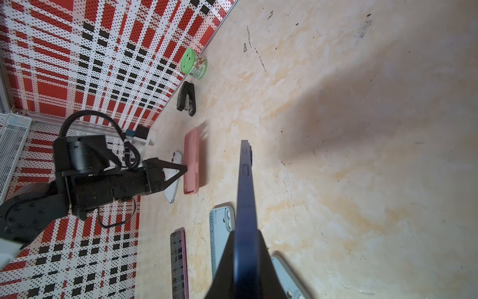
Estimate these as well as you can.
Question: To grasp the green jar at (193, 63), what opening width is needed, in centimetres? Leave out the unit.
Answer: 7.9

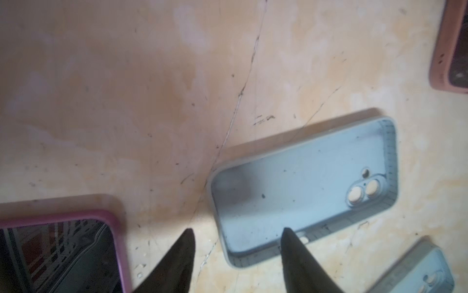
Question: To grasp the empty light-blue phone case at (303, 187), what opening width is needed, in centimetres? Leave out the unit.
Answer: 7.8

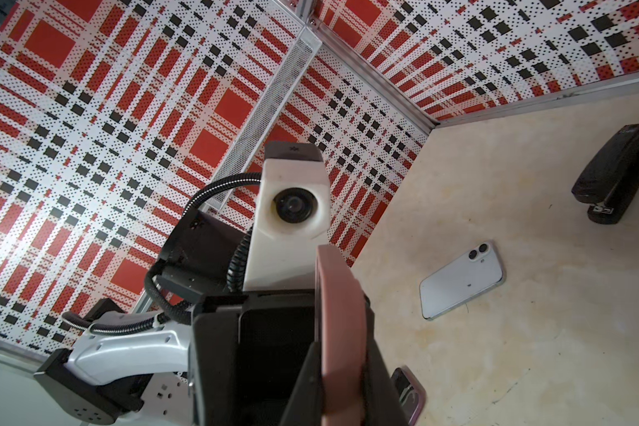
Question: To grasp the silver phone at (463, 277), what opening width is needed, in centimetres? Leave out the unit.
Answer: 6.7

